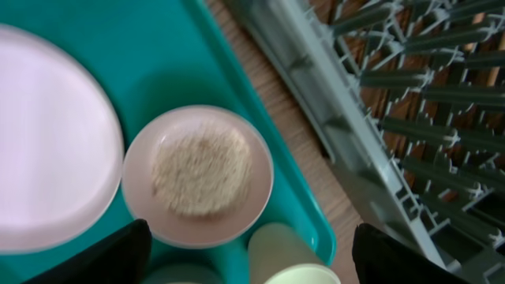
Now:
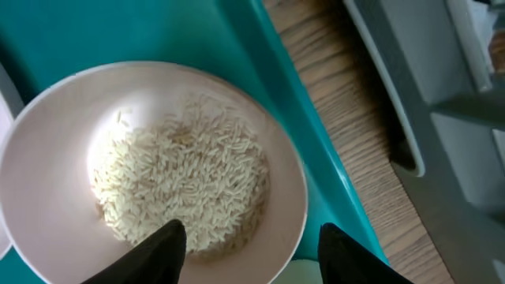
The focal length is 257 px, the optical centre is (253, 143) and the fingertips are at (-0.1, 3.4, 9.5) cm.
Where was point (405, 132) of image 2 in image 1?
[320, 138]
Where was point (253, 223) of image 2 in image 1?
[245, 193]
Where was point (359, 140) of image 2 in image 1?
[302, 145]
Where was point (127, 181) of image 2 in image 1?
[173, 170]
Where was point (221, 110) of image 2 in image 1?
[226, 128]
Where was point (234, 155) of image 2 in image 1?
[233, 153]
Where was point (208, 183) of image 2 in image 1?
[219, 170]
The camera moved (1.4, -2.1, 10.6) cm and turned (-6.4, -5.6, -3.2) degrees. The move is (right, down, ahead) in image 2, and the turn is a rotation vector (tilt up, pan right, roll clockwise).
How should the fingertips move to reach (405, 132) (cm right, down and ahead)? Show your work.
Match in image 1: (320, 138)
Lens distortion: small
Without the rotation = (320, 138) rotated by (6.4, 5.6, 3.2) degrees = (349, 113)
Shift in x = 349 - 405 = -56 px
Pixels from centre = 349 - 253 = 96 px
Depth = (focal length × move right - pixels from centre × move ahead) / shift = (257 × 1.4 - 96 × 10.6) / (-56) = (359.8 - 1017.6) / (-56) = -657.8 / (-56) = 11.7 cm
Right of the camera = (x - centre x) × depth / focal length = (405 - 253) × 11.7 / 257 = 6.9 cm
Down from the camera = (y - centre y) × depth / focal length = (132 - 143) × 11.7 / 257 = -0.5 cm
Offset = (right, down, depth) - fingertips = (6.9, -0.5, 11.7) - (-0.1, 3.4, 9.5) = (7.0, -3.9, 2.2) cm
Between the fingers? no
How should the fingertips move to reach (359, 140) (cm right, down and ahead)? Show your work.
Match in image 1: (302, 145)
Lens distortion: small, but the shift is too small to rely on once the turn is undone
Depth by eye ≈ 15.4 cm
Right of the camera = (x - centre x) × depth / focal length = (359 - 253) × 15.4 / 257 = 6.4 cm
Down from the camera = (y - centre y) × depth / focal length = (140 - 143) × 15.4 / 257 = -0.2 cm
Offset = (right, down, depth) - fingertips = (6.4, -0.2, 15.4) - (-0.1, 3.4, 9.5) = (6.5, -3.6, 5.9) cm
Between the fingers? no
